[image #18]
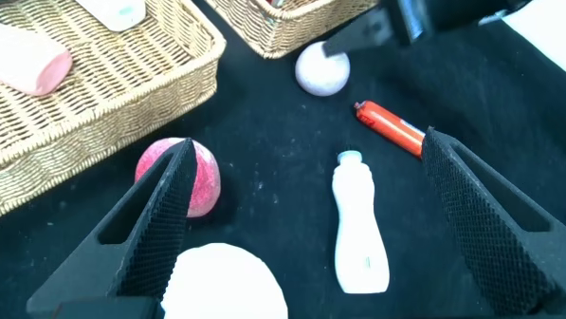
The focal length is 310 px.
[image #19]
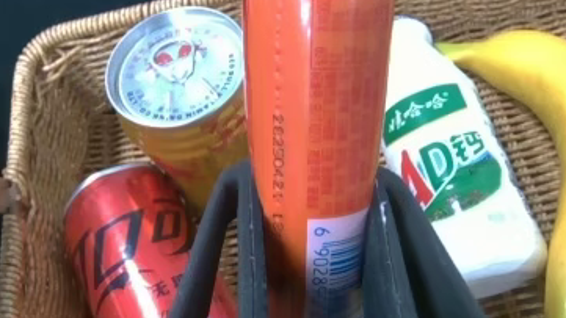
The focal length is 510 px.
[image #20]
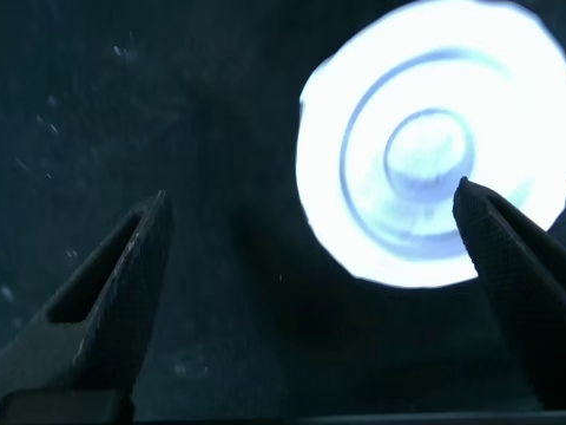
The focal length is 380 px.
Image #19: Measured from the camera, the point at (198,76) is 20 cm away.
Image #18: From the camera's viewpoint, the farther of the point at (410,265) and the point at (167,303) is the point at (410,265).
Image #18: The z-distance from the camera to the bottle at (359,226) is 28 cm.
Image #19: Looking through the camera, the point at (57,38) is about 27 cm away.
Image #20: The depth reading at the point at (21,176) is 17 cm.
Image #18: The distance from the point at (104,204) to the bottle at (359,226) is 23 cm.
